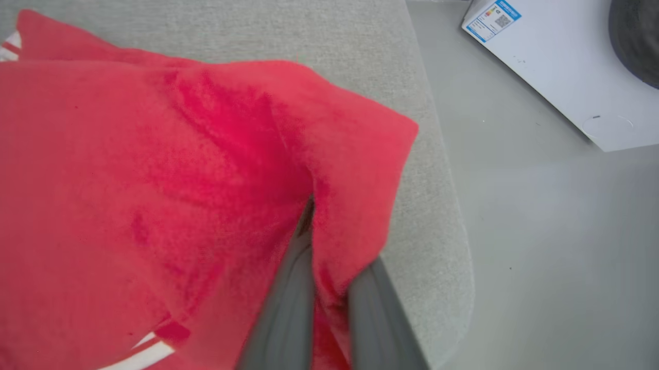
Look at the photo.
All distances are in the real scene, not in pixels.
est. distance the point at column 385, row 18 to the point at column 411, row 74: 0.05 metres
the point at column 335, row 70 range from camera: 0.17 metres
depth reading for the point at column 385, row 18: 0.19 metres
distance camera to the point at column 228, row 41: 0.15 metres
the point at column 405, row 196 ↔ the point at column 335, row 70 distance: 0.10 metres
